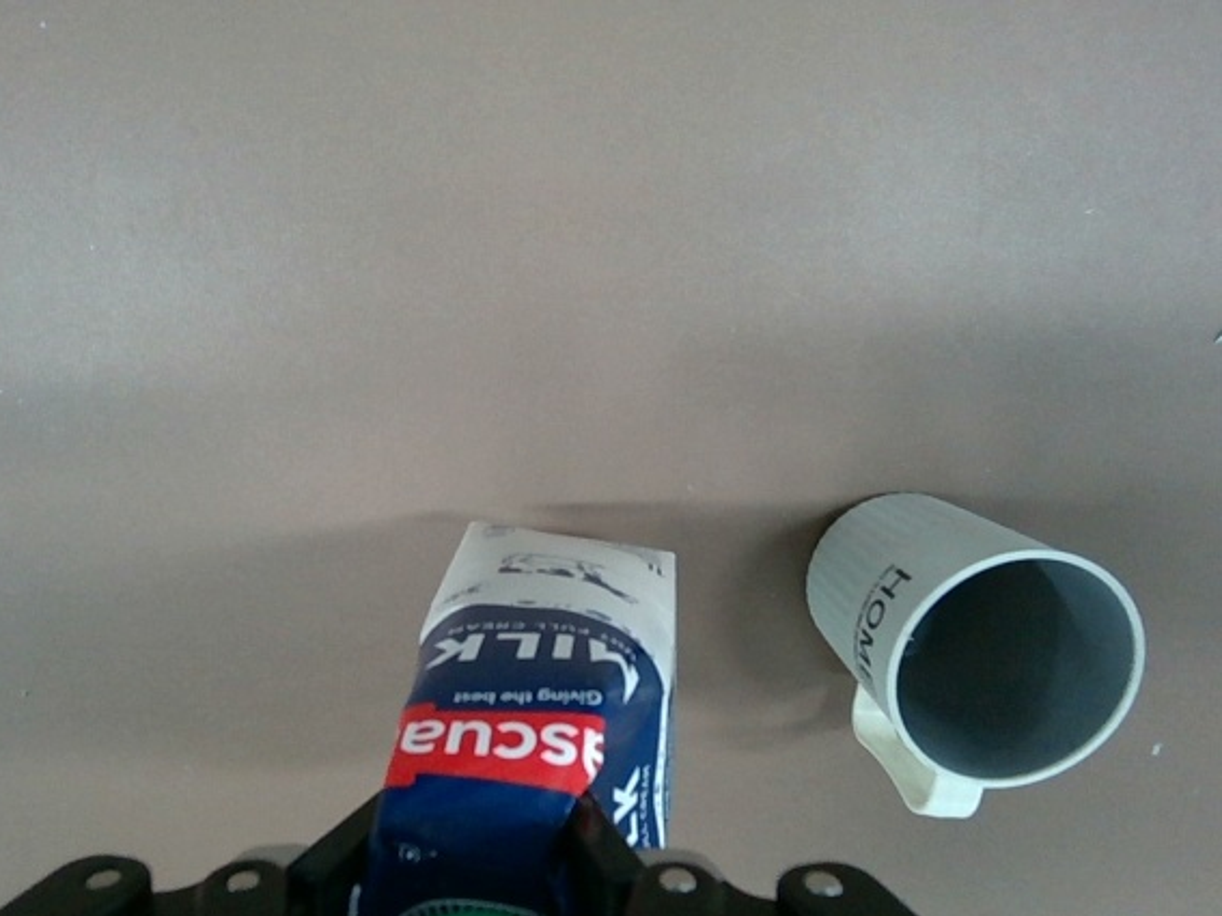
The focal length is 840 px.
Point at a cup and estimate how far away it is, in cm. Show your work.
Location: (990, 645)
Endpoints: (912, 494), (1046, 776)
Span in pixels = sqrt((1046 - 912)**2 + (776 - 494)**2) = 312 px
Actual span ~ 11.3 cm
Distance = focal length * actual span / span in pixels = 840 * 11.3 / 312 = 30.4 cm
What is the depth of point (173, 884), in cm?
39.7
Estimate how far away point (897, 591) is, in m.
0.275
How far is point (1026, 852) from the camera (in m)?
0.390
